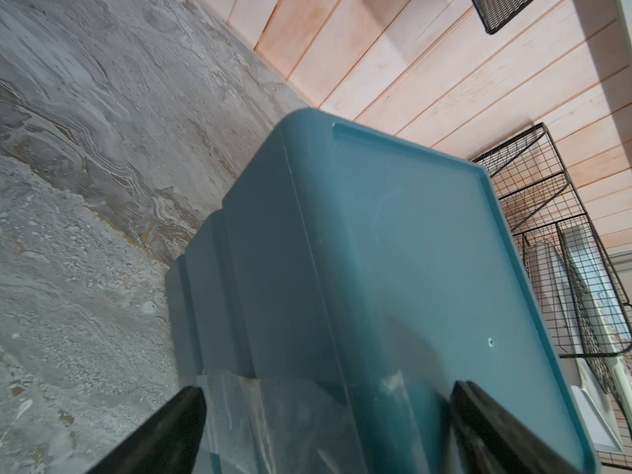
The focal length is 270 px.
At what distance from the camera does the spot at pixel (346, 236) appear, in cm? 8 cm.
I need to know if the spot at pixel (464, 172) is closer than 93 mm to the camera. No.
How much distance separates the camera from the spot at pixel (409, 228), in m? 0.11 m.
